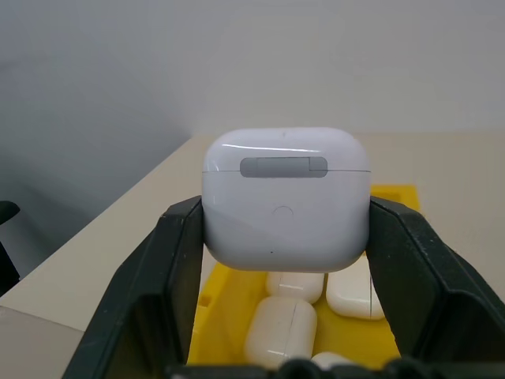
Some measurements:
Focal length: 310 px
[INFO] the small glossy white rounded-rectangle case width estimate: 48 mm.
